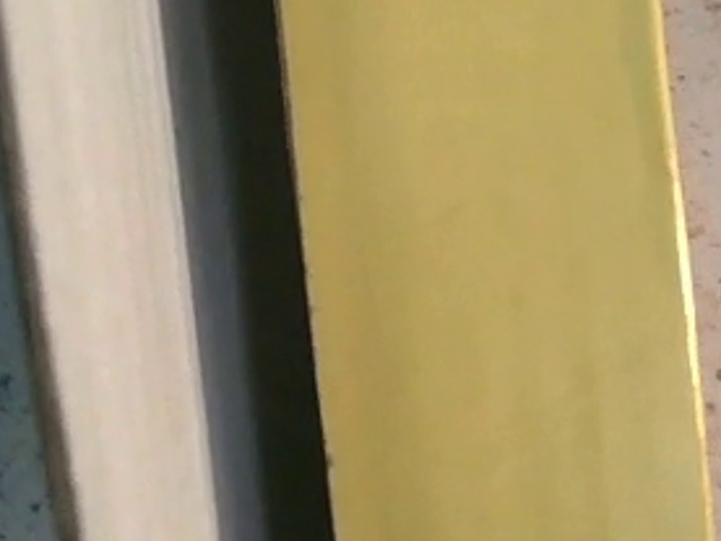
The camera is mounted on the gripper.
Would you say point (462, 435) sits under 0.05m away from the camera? no
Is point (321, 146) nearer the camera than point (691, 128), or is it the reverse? point (321, 146)
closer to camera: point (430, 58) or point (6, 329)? point (430, 58)
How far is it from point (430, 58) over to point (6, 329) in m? 0.159
